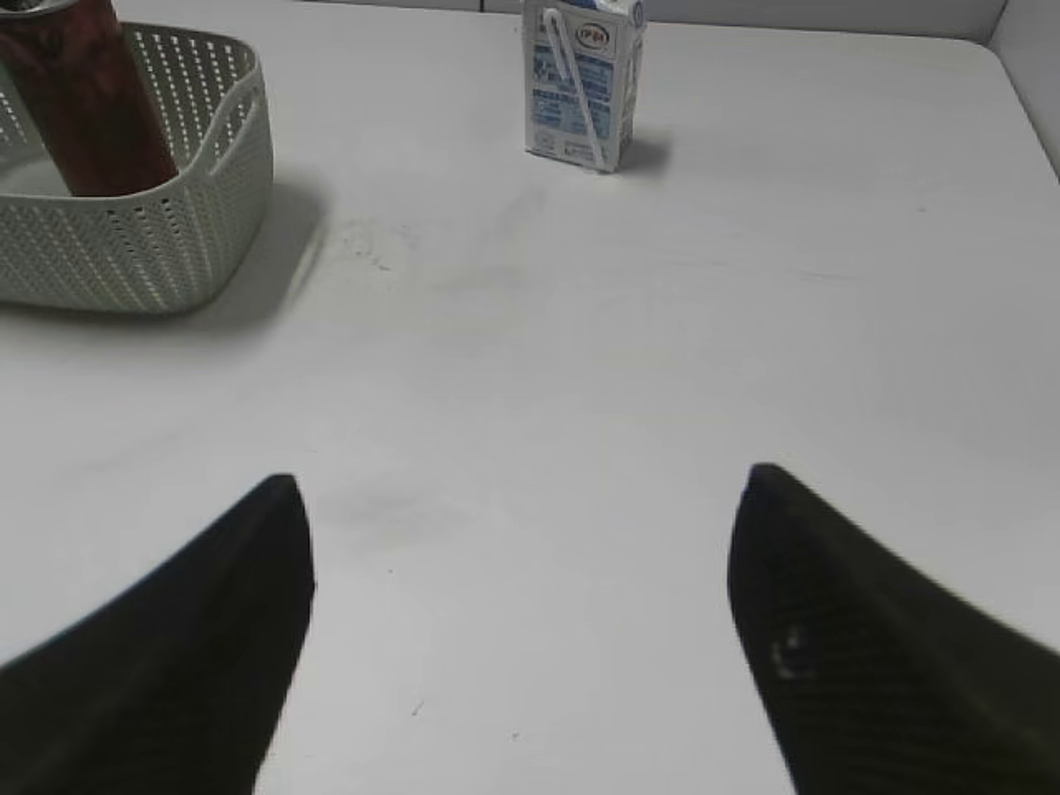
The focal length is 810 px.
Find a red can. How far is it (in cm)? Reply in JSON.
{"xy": [63, 53], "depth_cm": 35.5}
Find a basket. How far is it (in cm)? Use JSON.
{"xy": [153, 252], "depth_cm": 37.8}
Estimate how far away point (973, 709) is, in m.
0.065
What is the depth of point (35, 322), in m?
0.431
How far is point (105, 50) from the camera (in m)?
0.368
